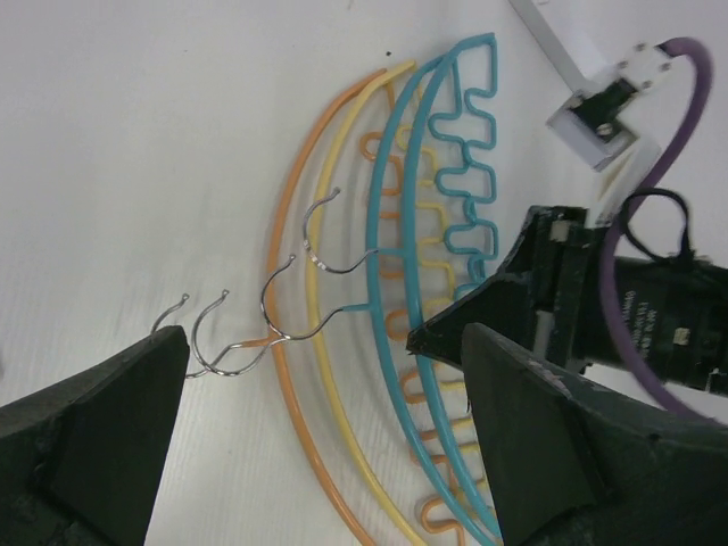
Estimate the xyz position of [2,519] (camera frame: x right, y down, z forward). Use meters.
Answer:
(-0.049, 0.033, 0.062)

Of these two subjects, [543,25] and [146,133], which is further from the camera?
[543,25]

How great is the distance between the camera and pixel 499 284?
0.274 m

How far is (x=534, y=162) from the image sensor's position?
0.430m

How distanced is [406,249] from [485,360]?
256 mm

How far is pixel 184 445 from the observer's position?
329mm

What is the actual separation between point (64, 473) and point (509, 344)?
0.327 ft

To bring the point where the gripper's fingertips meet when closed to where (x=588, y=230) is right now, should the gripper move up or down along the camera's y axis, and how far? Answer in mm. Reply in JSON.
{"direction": "up", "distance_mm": 38}

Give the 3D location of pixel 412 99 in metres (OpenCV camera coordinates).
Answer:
(0.039, -0.142, 0.407)

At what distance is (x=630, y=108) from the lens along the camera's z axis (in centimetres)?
23.2

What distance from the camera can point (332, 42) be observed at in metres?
0.404

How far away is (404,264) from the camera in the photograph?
38.1 cm

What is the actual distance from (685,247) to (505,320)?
0.089 m

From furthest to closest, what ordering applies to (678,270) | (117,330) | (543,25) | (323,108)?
(543,25) → (323,108) → (117,330) → (678,270)

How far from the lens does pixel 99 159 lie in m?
0.344

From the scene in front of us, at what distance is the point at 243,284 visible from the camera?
355 millimetres

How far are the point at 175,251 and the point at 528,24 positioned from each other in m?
0.366

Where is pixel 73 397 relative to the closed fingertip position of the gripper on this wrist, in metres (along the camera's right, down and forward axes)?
(-0.041, 0.004, -0.061)

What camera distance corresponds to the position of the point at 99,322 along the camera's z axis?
328 mm

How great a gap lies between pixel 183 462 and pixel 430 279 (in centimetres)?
22.4

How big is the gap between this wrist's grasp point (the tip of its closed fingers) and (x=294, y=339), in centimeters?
20.7

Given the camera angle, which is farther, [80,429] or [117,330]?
[117,330]

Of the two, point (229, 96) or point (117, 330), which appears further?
point (229, 96)

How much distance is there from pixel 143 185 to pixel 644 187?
313mm

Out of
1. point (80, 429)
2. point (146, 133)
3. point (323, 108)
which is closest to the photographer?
point (80, 429)

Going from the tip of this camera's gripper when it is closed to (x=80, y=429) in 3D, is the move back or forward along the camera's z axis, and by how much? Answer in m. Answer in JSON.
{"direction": "back", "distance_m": 0.067}

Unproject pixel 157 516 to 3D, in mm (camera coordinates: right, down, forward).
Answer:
(-138, 164, 318)
